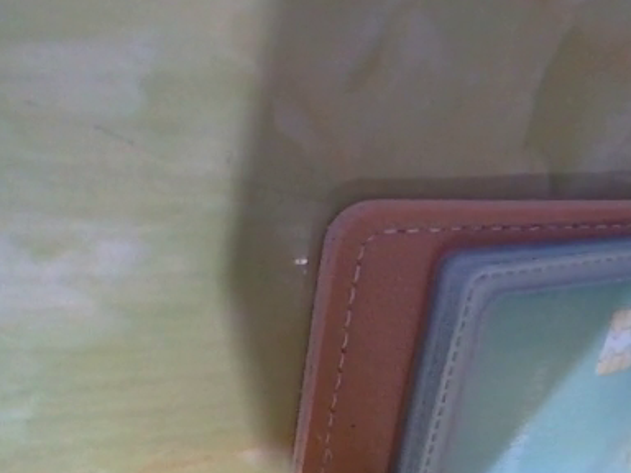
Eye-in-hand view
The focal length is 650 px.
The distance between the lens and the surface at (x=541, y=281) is 8.0 centimeters.
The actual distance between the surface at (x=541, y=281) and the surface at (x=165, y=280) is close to 4.6 centimeters.
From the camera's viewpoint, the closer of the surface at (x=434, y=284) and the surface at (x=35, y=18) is the surface at (x=35, y=18).
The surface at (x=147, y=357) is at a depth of 6.8 centimeters.
